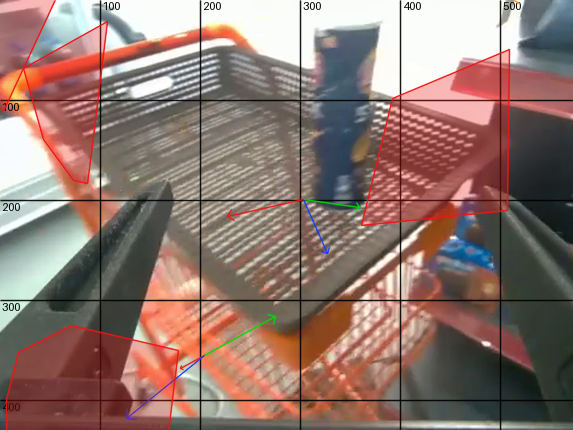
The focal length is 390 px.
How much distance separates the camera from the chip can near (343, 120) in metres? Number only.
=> 0.360
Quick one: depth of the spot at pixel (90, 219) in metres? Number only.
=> 0.541
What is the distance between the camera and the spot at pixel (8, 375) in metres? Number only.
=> 0.066
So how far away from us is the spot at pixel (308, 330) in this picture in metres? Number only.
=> 0.276
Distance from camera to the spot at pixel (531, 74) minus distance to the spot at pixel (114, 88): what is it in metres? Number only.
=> -0.162
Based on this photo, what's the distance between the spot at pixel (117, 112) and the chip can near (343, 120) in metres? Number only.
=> 0.398
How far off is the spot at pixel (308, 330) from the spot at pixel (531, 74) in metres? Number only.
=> 0.378
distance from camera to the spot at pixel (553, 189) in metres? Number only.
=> 0.650
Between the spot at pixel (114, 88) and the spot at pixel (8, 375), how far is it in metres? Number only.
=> 0.602
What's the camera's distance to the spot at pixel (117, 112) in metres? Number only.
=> 0.599
